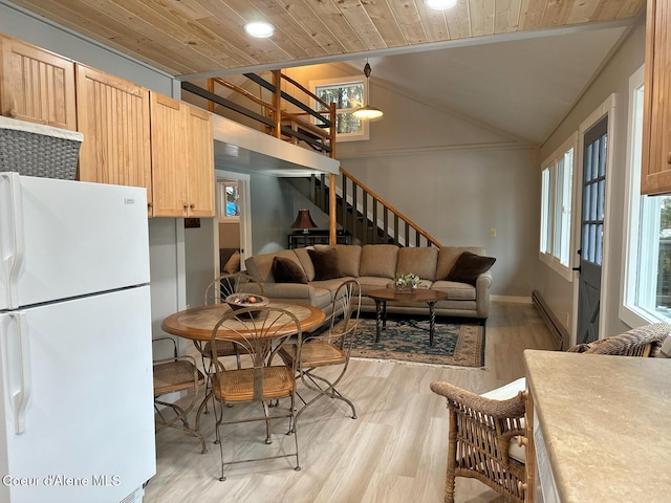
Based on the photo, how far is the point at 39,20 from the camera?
6.95 ft

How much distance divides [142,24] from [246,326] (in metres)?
1.73

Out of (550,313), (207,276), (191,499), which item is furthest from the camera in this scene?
(207,276)

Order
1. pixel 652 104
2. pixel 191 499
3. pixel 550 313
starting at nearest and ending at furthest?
pixel 652 104 → pixel 191 499 → pixel 550 313

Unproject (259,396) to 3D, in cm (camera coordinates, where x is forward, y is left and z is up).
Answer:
(224, 41, -78)

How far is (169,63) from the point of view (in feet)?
9.11

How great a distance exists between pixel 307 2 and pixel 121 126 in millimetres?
1172

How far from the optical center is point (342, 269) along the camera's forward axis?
6.34m

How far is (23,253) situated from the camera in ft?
4.66

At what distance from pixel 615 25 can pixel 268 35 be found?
1.87m

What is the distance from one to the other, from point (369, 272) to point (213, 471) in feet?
14.1

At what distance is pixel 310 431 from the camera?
8.84 feet

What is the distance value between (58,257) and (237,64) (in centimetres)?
184

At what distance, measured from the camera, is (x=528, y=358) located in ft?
4.57

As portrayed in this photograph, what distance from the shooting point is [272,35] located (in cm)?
234

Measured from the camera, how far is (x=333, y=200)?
6715 mm

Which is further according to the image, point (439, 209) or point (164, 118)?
point (439, 209)

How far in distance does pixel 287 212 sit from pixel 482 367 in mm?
5114

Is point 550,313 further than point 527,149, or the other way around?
point 527,149

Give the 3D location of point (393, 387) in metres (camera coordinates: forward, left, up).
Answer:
(3.37, -0.47, -1.10)

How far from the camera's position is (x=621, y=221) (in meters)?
2.56

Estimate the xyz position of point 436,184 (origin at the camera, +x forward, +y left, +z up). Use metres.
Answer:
(7.25, -1.76, 1.16)

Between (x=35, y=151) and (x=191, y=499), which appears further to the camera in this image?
(x=191, y=499)
